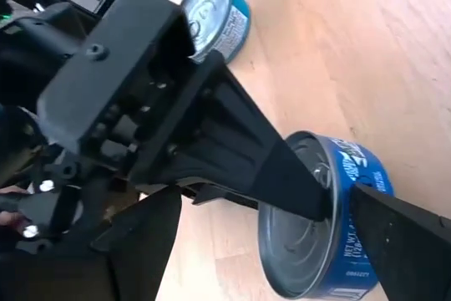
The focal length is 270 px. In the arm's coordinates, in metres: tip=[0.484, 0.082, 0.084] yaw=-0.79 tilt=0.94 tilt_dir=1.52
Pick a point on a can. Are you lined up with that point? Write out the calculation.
Can: pixel (315, 262)
Where the gripper would land if lowered vertically: (267, 196)
Gap right in the picture ≈ 0.003 m
Gap up in the picture ≈ -0.028 m
Picture right, in the arm's axes = (cos(yaw), sin(yaw)) = (cos(-0.79), sin(-0.79)) = (0.704, -0.710)
Picture up, in the arm's axes = (-sin(yaw), cos(yaw)) = (0.710, 0.704)
Move = gap right * picture right + gap up * picture up = 0.003 * (0.704, -0.710) + (-0.028) * (0.710, 0.704) = (-0.018, -0.022) m
New position = tip + move = (0.484, 0.082) + (-0.018, -0.022) = (0.466, 0.060) m
Length of the move = sqrt((-0.018)^2 + (-0.022)^2) = 0.028 m
Lined up (within 0.02 m)? 0.028 >= 0.02, so no
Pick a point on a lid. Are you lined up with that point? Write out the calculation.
Lid: pixel (295, 237)
Where the gripper would land if lowered vertically: (267, 196)
Gap right in the picture ≈ -0.011 m (as if seen from straight overhead; perspective puts the point's pixel right of the landing spot)
Gap up in the picture ≈ -0.017 m
Picture right, in the arm's axes = (cos(yaw), sin(yaw)) = (cos(-0.79), sin(-0.79)) = (0.704, -0.710)
Picture up, in the arm's axes = (-sin(yaw), cos(yaw)) = (0.710, 0.704)
Move = gap right * picture right + gap up * picture up = -0.011 * (0.704, -0.710) + (-0.017) * (0.710, 0.704) = (-0.020, -0.004) m
New position = tip + move = (0.484, 0.082) + (-0.020, -0.004) = (0.464, 0.078) m
Length of the move = sqrt((-0.020)^2 + (-0.004)^2) = 0.02040 m
Lined up (within 0.02 m)? 0.02040 >= 0.02, so no
